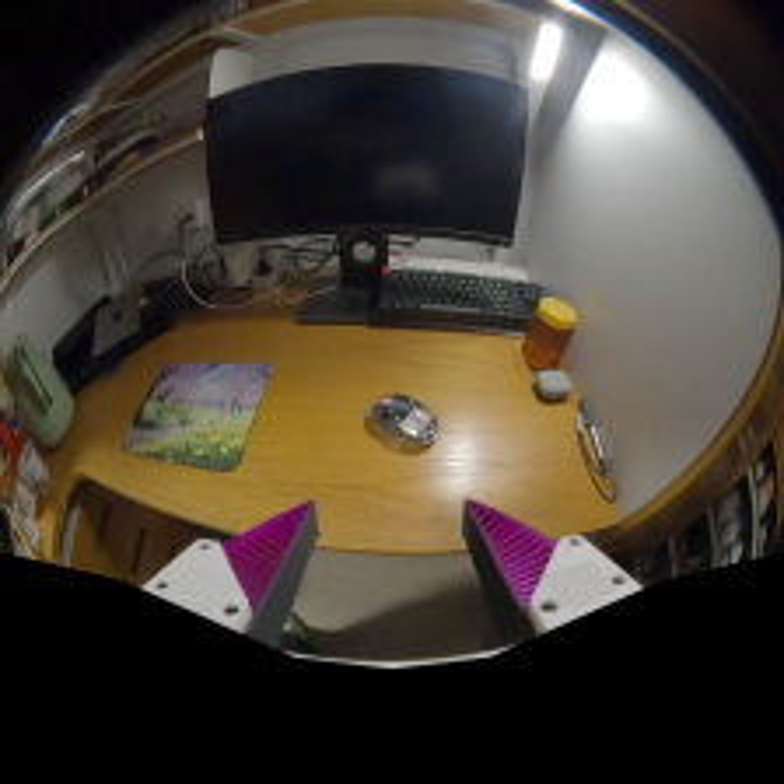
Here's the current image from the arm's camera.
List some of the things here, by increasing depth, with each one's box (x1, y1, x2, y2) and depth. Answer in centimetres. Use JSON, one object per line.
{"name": "computer mouse", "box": [364, 392, 438, 452], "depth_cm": 40.8}
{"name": "colorful mouse pad", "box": [122, 364, 270, 472], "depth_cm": 42.6}
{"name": "orange bottle yellow lid", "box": [536, 298, 578, 329], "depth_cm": 45.7}
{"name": "black keyboard", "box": [374, 270, 542, 332], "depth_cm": 57.2}

